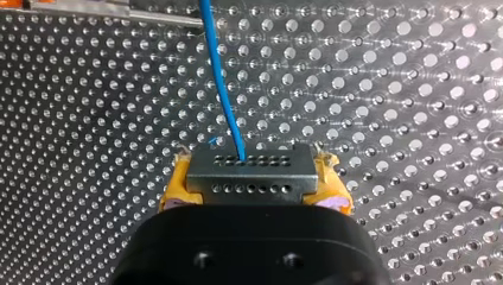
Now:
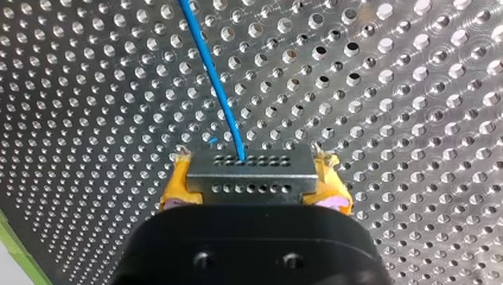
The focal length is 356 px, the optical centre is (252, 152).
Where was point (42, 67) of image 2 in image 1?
[63, 215]
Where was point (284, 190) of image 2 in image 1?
moved
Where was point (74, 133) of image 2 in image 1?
[66, 261]
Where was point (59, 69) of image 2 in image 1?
[74, 221]
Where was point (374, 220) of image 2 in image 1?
out of view
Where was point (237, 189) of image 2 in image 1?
moved
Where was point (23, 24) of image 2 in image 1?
[62, 188]
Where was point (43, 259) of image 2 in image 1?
out of view
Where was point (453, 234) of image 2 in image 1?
out of view
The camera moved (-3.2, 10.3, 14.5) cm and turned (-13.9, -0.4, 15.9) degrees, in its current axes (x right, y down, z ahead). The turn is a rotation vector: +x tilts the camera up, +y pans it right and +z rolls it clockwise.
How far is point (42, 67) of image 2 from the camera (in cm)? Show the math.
Match in image 1: (63, 215)
Lens distortion: small
Without the rotation = (63, 215) rotated by (13.9, 0.4, -15.9) degrees = (84, 176)
Parallax in y = 176 - 67 = 109 px
Pixels from centre = 176 - 152 = 24 px
Depth = (focal length * move down - pixels from centre * move ahead) / parallax = (356 * 10.3 - 24 * 14.5) / 109 = (3666.8 - 348) / 109 = 3318.8 / 109 = 30.4 cm
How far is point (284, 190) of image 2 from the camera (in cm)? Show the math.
Match in image 1: it moved, so can't triangulate
Depth by eye ≈ 11.7 cm
